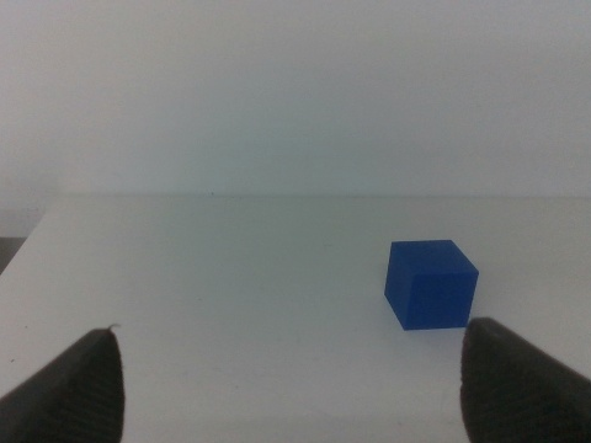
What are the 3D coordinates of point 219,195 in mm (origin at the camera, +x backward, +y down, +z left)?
(-641, -31, 88)

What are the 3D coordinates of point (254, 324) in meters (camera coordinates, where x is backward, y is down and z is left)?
(-0.432, 0.080, 0.032)

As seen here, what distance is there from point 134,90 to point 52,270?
8.21 inches

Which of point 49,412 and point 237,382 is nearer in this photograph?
point 49,412

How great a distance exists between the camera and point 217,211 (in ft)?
1.987

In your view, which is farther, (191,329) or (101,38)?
(101,38)

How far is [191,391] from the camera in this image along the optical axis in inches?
14.37

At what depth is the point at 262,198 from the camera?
0.640 meters

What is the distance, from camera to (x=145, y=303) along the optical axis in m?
0.448

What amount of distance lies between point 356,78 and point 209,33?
15.8cm

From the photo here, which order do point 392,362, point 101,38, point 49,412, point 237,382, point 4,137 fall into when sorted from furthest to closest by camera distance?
1. point 4,137
2. point 101,38
3. point 392,362
4. point 237,382
5. point 49,412

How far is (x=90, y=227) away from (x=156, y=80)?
16.6 centimetres

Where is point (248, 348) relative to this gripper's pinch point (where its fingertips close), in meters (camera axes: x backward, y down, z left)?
(-0.287, 0.062, 0.034)

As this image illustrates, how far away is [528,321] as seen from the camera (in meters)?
0.454

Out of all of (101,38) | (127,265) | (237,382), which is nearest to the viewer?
(237,382)

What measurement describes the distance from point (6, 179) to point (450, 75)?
497mm

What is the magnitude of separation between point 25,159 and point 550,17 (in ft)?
1.884

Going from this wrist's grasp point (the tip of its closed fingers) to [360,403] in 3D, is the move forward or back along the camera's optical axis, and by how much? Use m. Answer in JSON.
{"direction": "forward", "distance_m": 0.247}

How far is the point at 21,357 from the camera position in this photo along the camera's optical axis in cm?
38.4

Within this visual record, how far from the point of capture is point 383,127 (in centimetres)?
62.1

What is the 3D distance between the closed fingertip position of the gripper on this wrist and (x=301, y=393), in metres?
0.263

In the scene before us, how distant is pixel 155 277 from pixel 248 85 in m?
0.230

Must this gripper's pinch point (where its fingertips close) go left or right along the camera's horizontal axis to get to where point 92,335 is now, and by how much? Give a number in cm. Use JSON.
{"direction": "left", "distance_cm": 4.0}

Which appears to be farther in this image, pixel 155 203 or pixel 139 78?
pixel 155 203

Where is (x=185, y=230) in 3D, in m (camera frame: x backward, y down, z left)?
(-0.562, 0.009, 0.112)

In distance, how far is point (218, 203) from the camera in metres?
0.622

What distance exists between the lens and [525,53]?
0.597 meters
